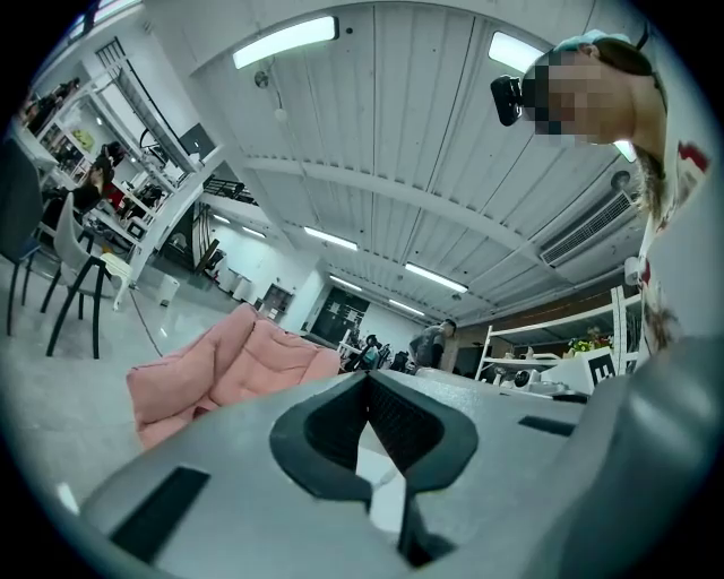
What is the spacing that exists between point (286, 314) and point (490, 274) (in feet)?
15.452

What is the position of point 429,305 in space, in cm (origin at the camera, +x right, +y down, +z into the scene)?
(201.9, 56.9, 499.4)

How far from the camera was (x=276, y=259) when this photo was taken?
463.8cm

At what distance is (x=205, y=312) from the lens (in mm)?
3737

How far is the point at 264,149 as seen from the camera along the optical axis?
2150 millimetres

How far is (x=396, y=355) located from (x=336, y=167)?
478.3 cm

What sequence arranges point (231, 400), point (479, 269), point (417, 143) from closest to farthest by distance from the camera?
point (231, 400), point (417, 143), point (479, 269)

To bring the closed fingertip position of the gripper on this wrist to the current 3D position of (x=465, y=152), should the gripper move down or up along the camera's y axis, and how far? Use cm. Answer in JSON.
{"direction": "up", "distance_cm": 138.0}

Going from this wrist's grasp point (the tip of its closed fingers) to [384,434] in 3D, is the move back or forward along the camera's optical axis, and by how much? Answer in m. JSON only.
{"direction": "back", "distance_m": 0.025}

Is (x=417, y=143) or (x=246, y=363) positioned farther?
(x=417, y=143)

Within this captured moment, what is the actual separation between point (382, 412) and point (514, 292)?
12.921 feet

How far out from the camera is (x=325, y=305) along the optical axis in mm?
4919

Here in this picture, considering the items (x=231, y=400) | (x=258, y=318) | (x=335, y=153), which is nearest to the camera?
(x=231, y=400)

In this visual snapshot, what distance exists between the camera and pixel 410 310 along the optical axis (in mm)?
5003

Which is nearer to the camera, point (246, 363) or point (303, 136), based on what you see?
point (246, 363)

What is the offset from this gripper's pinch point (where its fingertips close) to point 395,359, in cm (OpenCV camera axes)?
(92.7, 202.9, 457.2)

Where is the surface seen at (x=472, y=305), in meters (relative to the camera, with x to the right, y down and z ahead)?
(2.796, 0.478, 3.932)

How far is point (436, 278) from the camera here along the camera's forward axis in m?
2.934

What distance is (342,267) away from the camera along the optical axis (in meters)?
5.068

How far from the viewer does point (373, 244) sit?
11.744 feet

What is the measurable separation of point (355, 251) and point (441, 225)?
220.0cm

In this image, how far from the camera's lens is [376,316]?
500.8 cm

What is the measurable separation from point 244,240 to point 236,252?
0.468 meters

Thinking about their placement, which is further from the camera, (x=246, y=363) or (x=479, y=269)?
(x=479, y=269)

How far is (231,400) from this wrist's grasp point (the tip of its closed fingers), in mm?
836

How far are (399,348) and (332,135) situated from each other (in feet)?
16.616

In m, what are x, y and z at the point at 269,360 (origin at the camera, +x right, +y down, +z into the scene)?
(-0.467, 0.367, 0.758)
